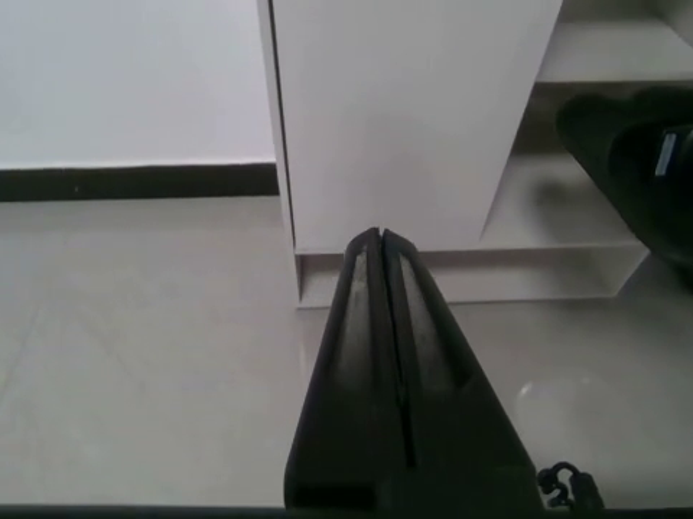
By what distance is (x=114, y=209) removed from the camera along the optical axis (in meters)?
0.726

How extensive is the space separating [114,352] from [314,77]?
17.04 inches

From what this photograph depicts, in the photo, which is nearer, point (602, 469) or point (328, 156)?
point (328, 156)

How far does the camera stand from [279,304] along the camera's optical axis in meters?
0.644

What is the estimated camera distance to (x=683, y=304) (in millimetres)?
679

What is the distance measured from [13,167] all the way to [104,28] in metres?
0.276

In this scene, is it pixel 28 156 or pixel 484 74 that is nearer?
pixel 484 74

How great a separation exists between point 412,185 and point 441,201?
4.1 cm

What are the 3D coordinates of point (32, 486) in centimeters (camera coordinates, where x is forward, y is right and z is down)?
(49.9, -34.1, 24.7)

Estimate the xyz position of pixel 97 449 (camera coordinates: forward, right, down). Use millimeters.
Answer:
(523, -282, 215)

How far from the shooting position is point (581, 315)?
0.660 metres

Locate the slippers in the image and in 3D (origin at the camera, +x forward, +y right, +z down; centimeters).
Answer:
(646, 159), at (35.7, 22.5, -7.6)

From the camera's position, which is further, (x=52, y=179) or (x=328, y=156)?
(x=52, y=179)

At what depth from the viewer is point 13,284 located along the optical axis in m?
0.644

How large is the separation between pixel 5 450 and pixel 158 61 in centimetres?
49.6

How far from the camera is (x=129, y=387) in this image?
567 millimetres

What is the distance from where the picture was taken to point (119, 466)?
51.4cm

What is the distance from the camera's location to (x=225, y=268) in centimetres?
67.5
